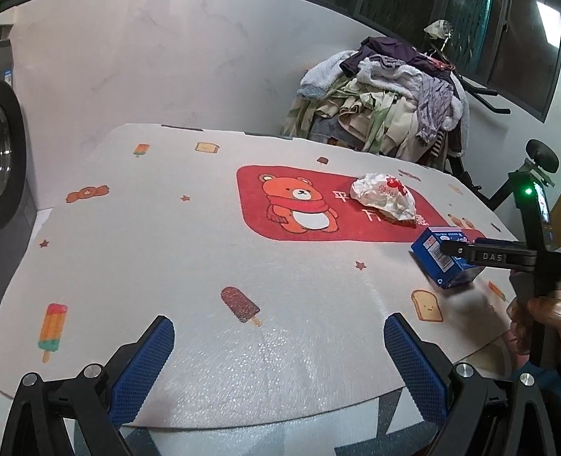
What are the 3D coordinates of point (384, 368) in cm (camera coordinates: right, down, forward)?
(8.8, 11.7, 18.3)

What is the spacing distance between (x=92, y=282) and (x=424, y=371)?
0.240 m

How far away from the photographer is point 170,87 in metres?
0.885

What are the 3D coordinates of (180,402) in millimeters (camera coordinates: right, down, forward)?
(-65, 113, 133)

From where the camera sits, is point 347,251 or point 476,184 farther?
point 476,184

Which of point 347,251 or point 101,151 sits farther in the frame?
point 101,151

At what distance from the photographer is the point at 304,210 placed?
338mm

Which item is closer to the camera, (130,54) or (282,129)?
(130,54)

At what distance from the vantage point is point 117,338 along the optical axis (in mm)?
153

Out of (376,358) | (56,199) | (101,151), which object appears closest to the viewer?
(376,358)

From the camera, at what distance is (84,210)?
0.792 ft

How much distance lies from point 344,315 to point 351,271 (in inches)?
2.32

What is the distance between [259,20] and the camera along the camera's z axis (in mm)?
846

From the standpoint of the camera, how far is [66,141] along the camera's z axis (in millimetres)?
767

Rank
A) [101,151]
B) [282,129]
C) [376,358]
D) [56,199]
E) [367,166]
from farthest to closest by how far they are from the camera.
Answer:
[282,129] > [367,166] > [101,151] > [56,199] > [376,358]

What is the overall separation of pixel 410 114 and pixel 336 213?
2.437ft

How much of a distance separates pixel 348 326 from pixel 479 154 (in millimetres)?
1611

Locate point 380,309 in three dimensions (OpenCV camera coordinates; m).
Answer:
(0.098, 0.079, 0.234)

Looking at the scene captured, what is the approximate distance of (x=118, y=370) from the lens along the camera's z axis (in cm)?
6.5

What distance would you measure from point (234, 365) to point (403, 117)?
956 millimetres

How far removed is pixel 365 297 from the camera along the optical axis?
0.242 metres

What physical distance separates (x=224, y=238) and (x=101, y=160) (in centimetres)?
25.5

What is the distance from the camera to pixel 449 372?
63 millimetres
